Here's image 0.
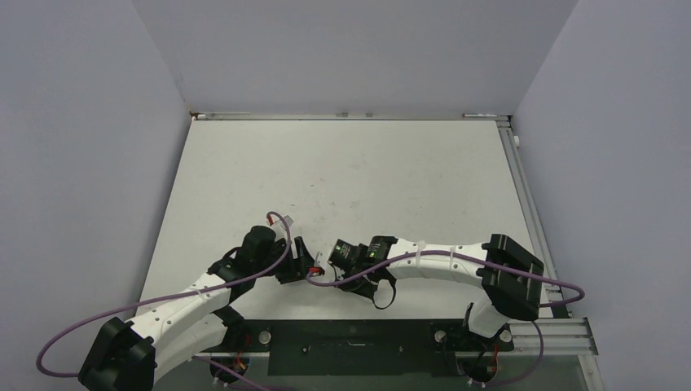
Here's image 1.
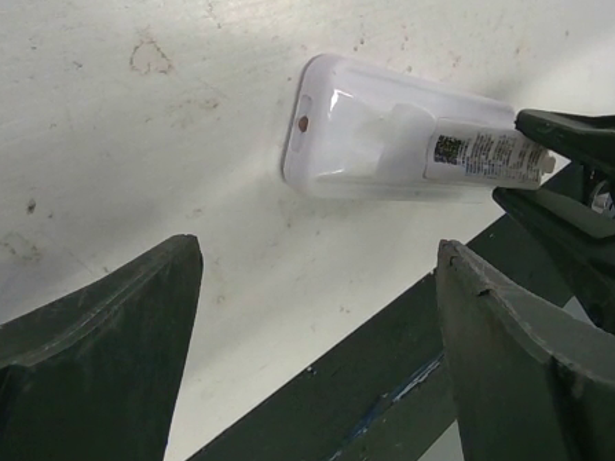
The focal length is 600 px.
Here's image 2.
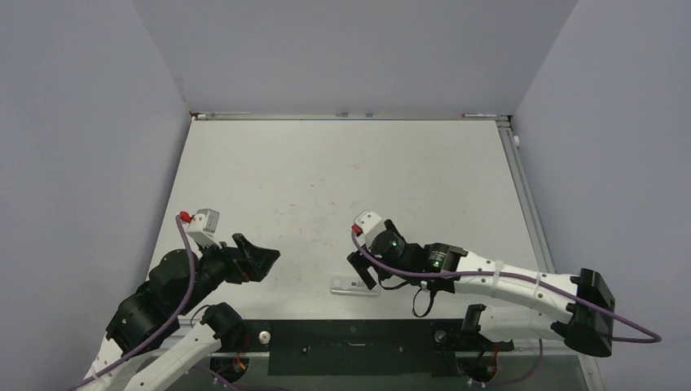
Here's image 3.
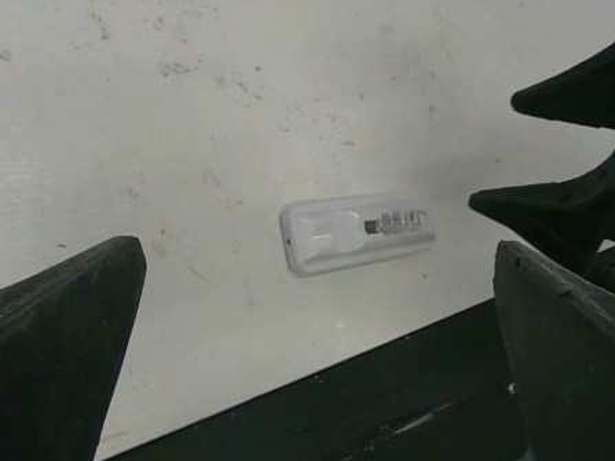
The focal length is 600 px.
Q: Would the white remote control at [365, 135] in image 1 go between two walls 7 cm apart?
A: Yep
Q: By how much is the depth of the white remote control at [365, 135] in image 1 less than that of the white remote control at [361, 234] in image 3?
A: 23.1 cm
